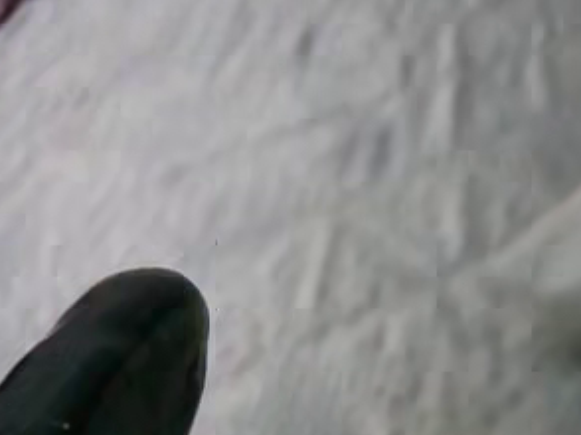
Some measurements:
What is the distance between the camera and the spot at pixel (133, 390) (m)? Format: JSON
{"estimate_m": 0.079}
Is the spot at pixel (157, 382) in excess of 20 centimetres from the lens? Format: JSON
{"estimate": false}
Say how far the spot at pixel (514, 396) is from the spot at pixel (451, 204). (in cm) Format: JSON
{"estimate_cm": 16.9}
